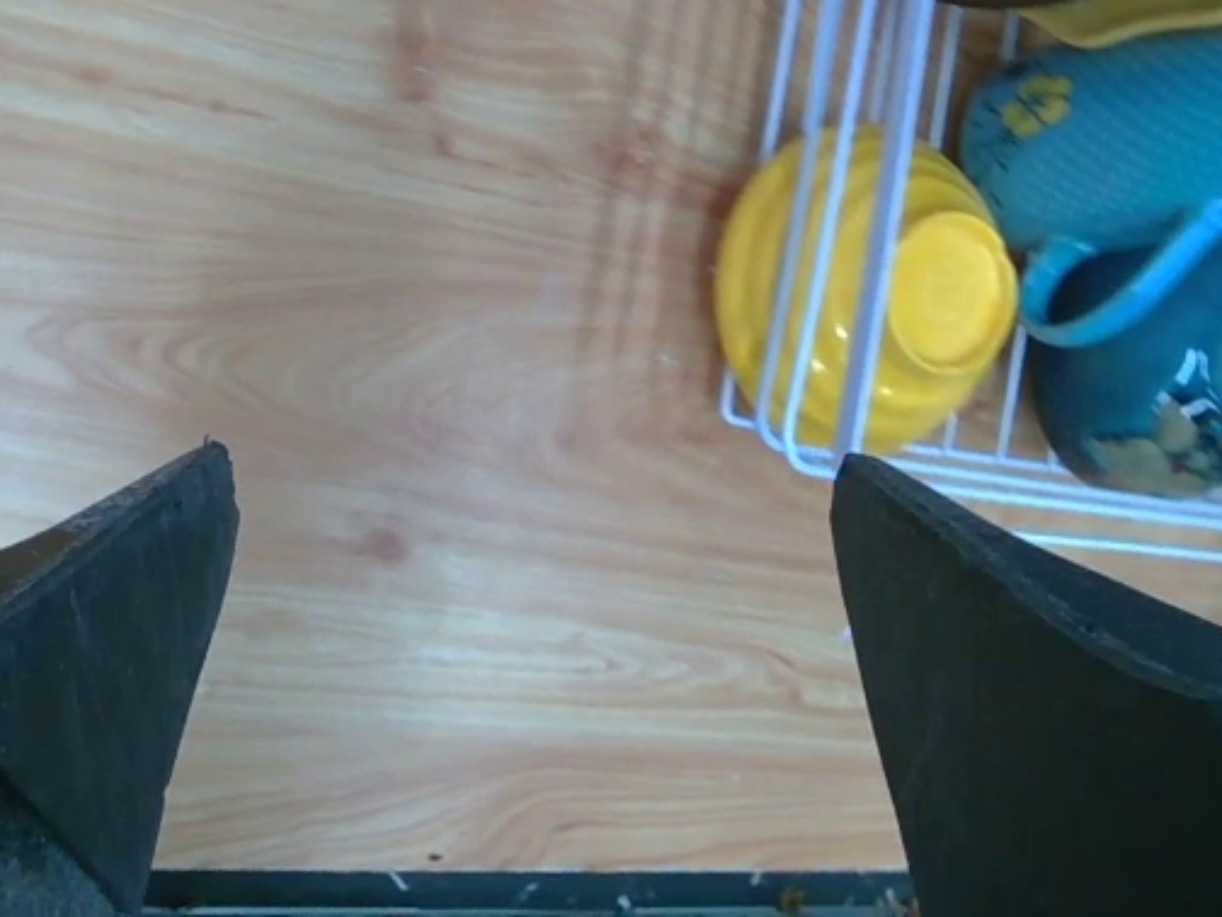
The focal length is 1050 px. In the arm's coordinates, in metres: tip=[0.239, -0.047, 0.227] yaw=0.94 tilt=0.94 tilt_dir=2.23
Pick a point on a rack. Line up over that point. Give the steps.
Rack: pixel (975, 466)
Going straight down, the gripper lands at: (307, 391)
Offset right in the image: about 0.286 m
Offset up in the image: about -0.035 m
Image right, in the arm's axes = (cos(yaw), sin(yaw)) = (cos(0.94), sin(0.94)) = (0.590, 0.808)
Image up, in the arm's axes = (-sin(yaw), cos(yaw)) = (-0.808, 0.590)
Move = offset right * image right + offset up * image up = 0.286 * (0.590, 0.808) + (-0.035) * (-0.808, 0.590) = (0.197, 0.210) m
Goal = tip + move = (0.239, -0.047) + (0.197, 0.210) = (0.436, 0.163) m
Distance to move = sqrt(0.197^2 + 0.210^2) = 0.288 m
Already lined up (within 0.02 m)? 0.288 >= 0.02, so no
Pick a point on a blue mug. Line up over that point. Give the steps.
Blue mug: pixel (1177, 406)
Going straight down, the gripper lands at: (307, 391)
Offset right in the image: about 0.311 m
Offset up in the image: about -0.005 m
Image right, in the arm's axes = (cos(yaw), sin(yaw)) = (cos(0.94), sin(0.94)) = (0.590, 0.808)
Image up, in the arm's axes = (-sin(yaw), cos(yaw)) = (-0.808, 0.590)
Move = offset right * image right + offset up * image up = 0.311 * (0.590, 0.808) + (-0.005) * (-0.808, 0.590) = (0.188, 0.248) m
Goal = tip + move = (0.239, -0.047) + (0.188, 0.248) = (0.427, 0.201) m
Distance to move = sqrt(0.188^2 + 0.248^2) = 0.311 m
Already lined up (within 0.02 m)? 0.311 >= 0.02, so no
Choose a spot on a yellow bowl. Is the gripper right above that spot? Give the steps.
Yellow bowl: pixel (949, 321)
Going straight down, the gripper lands at: (307, 391)
Offset right in the image: about 0.205 m
Offset up in the image: about 0.026 m
Image right, in the arm's axes = (cos(yaw), sin(yaw)) = (cos(0.94), sin(0.94)) = (0.590, 0.808)
Image up, in the arm's axes = (-sin(yaw), cos(yaw)) = (-0.808, 0.590)
Move = offset right * image right + offset up * image up = 0.205 * (0.590, 0.808) + 0.026 * (-0.808, 0.590) = (0.100, 0.181) m
Goal = tip + move = (0.239, -0.047) + (0.100, 0.181) = (0.339, 0.134) m
Distance to move = sqrt(0.100^2 + 0.181^2) = 0.207 m
Lined up (within 0.02 m)? 0.207 >= 0.02, so no
